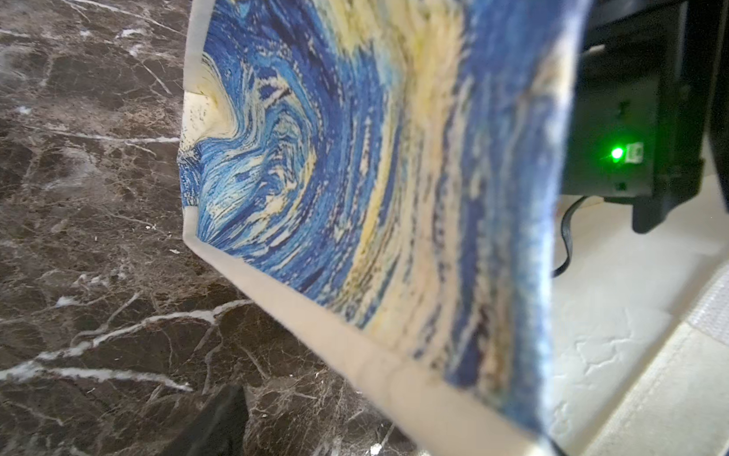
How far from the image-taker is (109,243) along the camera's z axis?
0.221 meters

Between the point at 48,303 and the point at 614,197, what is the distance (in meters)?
0.327

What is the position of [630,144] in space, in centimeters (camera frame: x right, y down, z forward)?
(9.6, -2.8, 10.9)

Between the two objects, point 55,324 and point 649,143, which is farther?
point 55,324

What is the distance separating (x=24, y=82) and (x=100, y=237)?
15.7 cm

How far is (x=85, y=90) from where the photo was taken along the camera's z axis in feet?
0.877

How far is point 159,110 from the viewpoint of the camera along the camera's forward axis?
0.285 metres

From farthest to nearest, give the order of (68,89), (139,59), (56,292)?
(139,59) → (68,89) → (56,292)

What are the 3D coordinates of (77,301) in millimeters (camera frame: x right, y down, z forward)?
(-197, 47, 199)

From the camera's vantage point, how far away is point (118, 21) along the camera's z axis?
314 millimetres

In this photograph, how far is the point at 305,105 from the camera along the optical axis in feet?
0.335

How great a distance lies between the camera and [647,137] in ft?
0.348

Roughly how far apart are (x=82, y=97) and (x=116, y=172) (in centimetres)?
8.1

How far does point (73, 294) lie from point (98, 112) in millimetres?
157

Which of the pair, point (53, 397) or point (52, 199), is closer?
point (53, 397)

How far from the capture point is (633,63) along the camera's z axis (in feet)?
0.343

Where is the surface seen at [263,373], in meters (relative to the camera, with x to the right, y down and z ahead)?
(-0.076, 0.102, 0.220)

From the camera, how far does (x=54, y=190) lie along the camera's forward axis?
0.222m

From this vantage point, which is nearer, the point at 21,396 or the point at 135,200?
the point at 21,396

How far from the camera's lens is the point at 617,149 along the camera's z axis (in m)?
0.111

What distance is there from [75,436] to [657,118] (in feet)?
1.041

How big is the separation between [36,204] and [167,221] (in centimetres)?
8.5

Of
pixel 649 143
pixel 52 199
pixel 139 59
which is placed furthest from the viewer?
pixel 139 59
